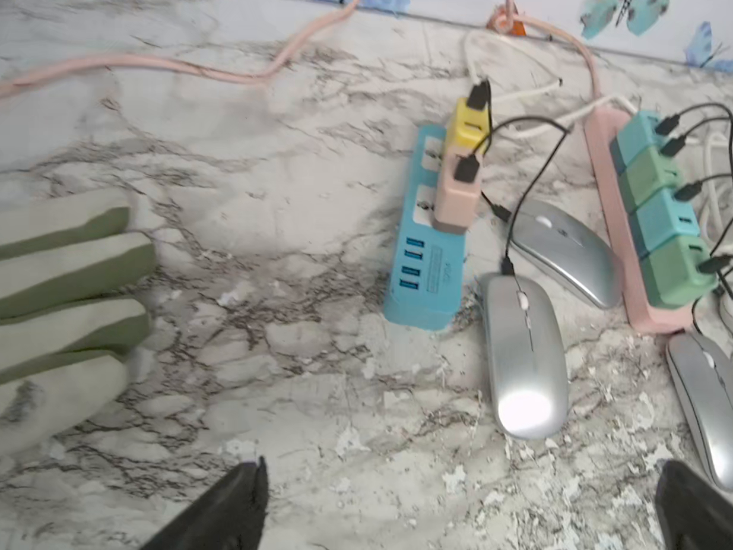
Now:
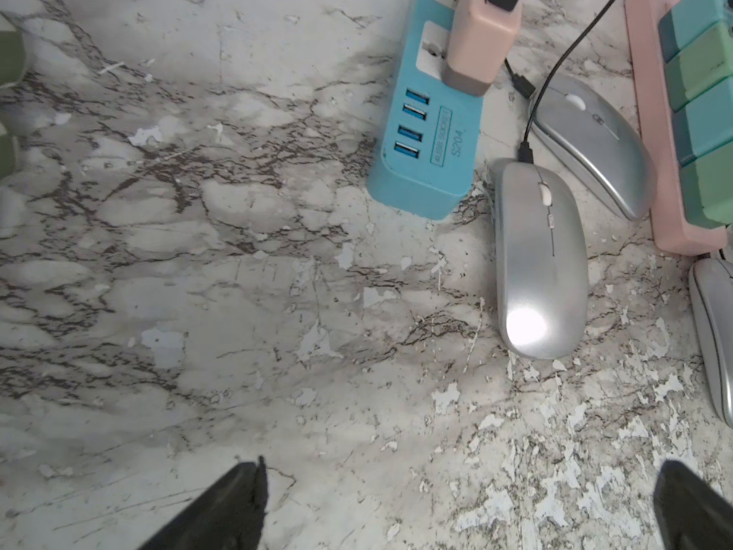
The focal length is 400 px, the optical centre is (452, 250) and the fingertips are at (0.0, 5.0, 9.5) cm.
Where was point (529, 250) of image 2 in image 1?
[512, 348]
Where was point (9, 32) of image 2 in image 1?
[147, 244]
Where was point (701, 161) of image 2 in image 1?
[653, 256]
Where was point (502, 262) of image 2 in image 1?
[491, 360]
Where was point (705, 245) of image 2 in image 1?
[670, 325]
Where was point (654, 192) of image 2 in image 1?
[623, 282]
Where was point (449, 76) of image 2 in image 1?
[437, 224]
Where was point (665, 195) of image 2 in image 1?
[632, 284]
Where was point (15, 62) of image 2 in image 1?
[149, 262]
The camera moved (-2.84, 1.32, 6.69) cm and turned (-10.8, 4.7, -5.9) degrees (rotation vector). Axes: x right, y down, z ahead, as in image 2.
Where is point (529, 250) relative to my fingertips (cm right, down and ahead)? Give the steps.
Match in image 1: (512, 348)
Lens distortion: small
With the camera's turn undone = (512, 348) rotated by (10.8, -4.7, 5.9) degrees = (471, 274)
Disparity in x = 471 - 529 = -58 px
Pixels from centre = 471 - 452 = 19 px
Depth = (focal length * move right - pixels from centre * move ahead) / disparity = (400 * (-2.84) - 19 * 6.69) / (-58) = (-1136 - 127.11) / (-58) = -1263.11 / (-58) = 21.8 cm
Right of the camera = (x - centre x) * depth / focal length = (529 - 452) * 21.8 / 400 = 4.2 cm
Down from the camera = (y - centre y) * depth / focal length = (250 - 250) * 21.8 / 400 = 0.0 cm
Offset = (right, down, depth) - fingertips = (4.2, 0.0, 21.8) - (0.0, 5.0, 9.5) = (4.2, -5.0, 12.3) cm
Between the fingers? no
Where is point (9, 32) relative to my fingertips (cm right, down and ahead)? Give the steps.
Match in image 1: (147, 244)
Lens distortion: small, but non-square pixels can throw off triangulation
Depth by eye: about 16.4 cm
Right of the camera: about -18.2 cm
Down from the camera: about -8.4 cm
Offset = (right, down, depth) - fingertips = (-18.2, -8.4, 16.4) - (0.0, 5.0, 9.5) = (-18.2, -13.4, 6.9) cm
Between the fingers? no
